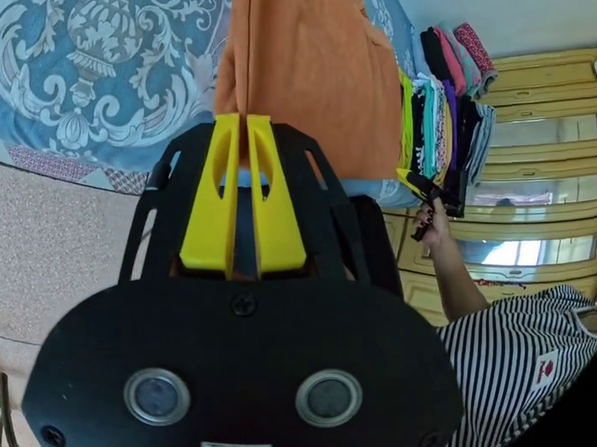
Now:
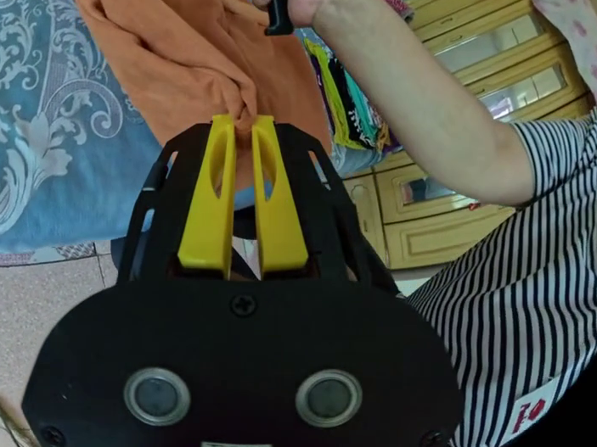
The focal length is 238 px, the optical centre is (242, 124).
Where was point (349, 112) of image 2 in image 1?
[416, 148]
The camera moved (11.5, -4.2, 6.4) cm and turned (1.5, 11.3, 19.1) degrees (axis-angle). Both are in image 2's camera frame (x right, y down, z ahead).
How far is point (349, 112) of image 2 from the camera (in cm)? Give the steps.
Same point in image 1: (416, 148)
Lens distortion: too large to triangulate
Depth ≈ 87.4 cm
